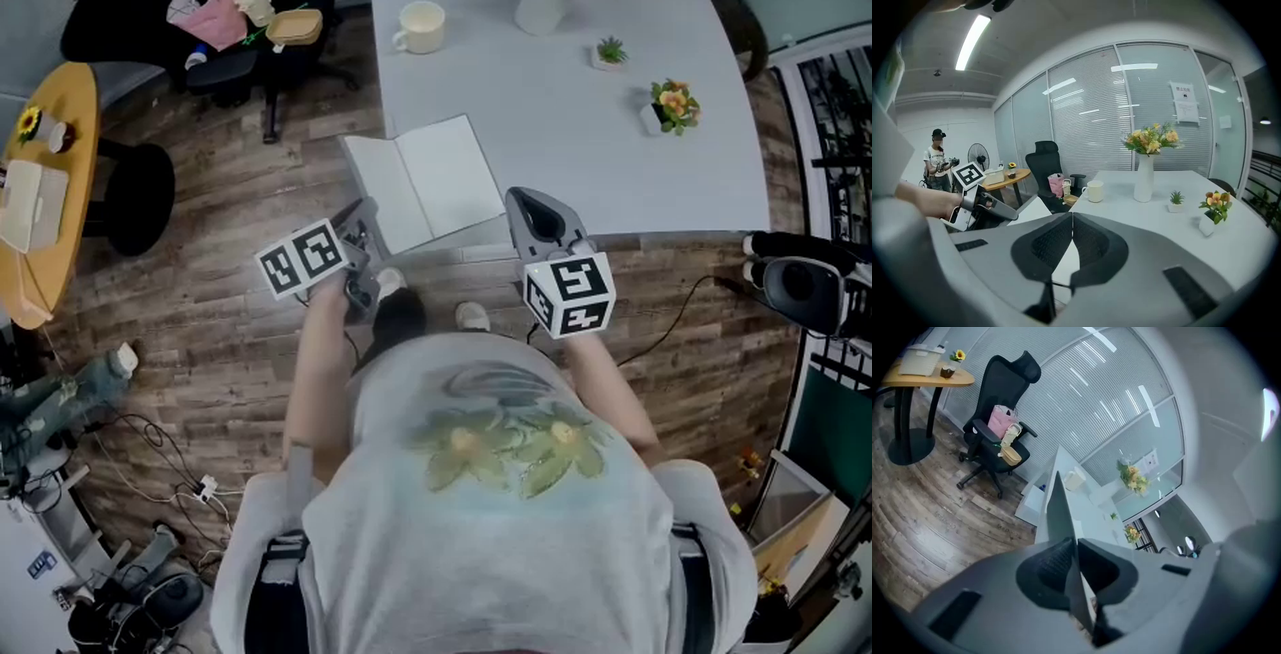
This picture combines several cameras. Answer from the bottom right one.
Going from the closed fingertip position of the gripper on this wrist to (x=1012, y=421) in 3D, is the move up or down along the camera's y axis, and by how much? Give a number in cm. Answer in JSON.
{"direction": "up", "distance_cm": 60.3}

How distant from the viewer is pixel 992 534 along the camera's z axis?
2.011 feet

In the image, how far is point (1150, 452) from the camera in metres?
1.141

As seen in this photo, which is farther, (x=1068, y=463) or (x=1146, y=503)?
(x=1146, y=503)

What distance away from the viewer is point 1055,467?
1.595 ft

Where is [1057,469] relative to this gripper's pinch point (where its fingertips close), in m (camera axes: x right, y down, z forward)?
(-0.102, -0.167, 0.391)

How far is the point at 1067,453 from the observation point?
857mm

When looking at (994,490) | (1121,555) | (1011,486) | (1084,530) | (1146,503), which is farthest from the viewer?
(1146,503)

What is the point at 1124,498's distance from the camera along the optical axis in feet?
5.534

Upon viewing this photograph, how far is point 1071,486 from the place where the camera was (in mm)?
449

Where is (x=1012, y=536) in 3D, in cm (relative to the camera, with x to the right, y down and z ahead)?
(-57.6, 42.0, 74.1)

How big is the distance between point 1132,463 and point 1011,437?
4.874ft

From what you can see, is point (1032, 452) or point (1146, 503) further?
point (1146, 503)

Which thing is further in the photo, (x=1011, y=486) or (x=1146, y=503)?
(x=1146, y=503)

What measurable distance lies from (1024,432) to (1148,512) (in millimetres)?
2867

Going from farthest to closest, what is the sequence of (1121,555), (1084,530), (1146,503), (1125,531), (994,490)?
1. (1146,503)
2. (994,490)
3. (1125,531)
4. (1084,530)
5. (1121,555)

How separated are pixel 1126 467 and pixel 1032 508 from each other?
2.652 feet

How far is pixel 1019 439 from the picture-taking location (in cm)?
94.7

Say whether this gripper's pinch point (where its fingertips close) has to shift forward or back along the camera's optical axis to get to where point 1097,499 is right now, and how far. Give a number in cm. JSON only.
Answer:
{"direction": "forward", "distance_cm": 48.4}

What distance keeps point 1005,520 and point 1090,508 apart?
80.7 centimetres

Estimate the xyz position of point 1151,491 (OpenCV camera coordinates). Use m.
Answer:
(1.849, 0.041, 1.980)

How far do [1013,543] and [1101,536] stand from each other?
0.772m

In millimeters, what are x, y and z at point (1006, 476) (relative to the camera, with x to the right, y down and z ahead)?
(-867, -171, 1046)

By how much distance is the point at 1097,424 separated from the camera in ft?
3.041

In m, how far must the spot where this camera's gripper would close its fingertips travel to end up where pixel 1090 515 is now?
0.397

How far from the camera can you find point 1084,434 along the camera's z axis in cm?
99.4

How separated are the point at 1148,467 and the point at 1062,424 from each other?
1.402 m
